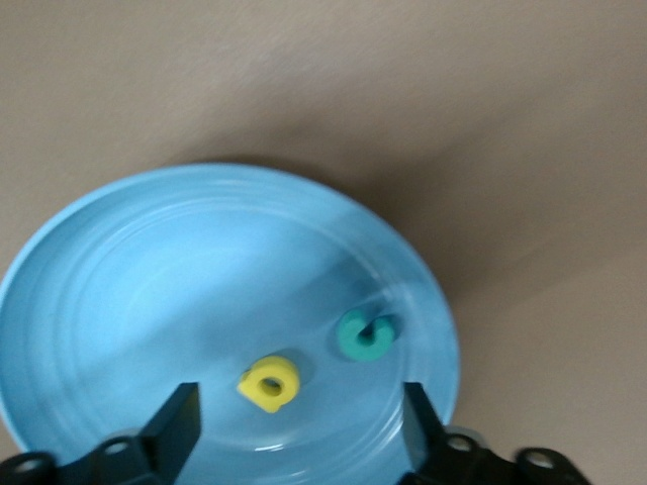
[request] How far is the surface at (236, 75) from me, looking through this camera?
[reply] about 0.150 meters
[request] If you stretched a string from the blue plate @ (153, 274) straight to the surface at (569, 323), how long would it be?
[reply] about 0.200 meters
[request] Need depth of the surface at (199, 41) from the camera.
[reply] about 0.146 meters
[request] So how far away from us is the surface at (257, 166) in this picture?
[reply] about 0.162 meters
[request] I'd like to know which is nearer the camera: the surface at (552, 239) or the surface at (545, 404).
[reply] the surface at (552, 239)
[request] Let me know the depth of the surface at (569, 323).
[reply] about 0.193 meters
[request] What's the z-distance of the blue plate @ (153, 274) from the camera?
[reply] about 0.171 meters
